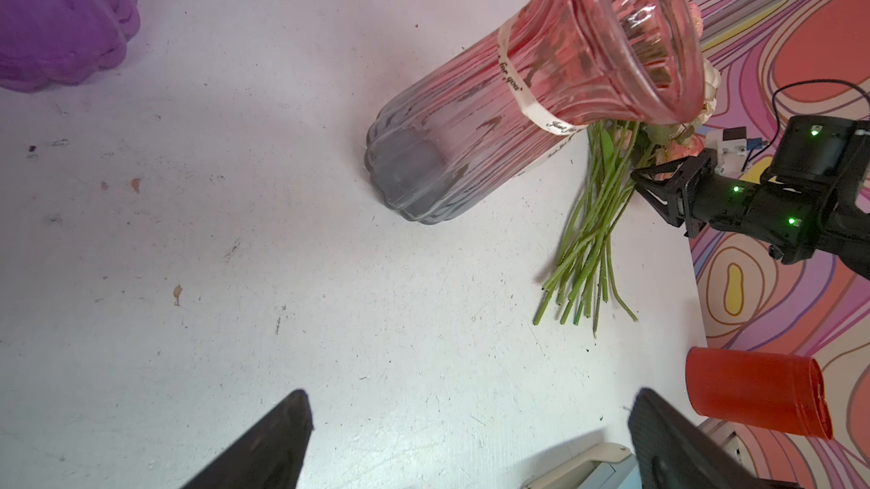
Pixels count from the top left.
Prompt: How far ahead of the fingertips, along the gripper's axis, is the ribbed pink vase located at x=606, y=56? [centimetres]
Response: 6.5 cm.

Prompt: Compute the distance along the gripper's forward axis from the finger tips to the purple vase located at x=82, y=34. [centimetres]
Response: 12.7 cm.

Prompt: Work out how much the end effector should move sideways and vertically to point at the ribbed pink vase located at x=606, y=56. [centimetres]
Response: Right 4.9 cm; up 8.5 cm.

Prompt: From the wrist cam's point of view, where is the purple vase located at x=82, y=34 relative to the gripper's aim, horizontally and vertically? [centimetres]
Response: Left 19.3 cm; up 9.3 cm.

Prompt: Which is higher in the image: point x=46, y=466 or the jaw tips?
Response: The jaw tips.

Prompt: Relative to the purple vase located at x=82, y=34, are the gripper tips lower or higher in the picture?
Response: Lower.

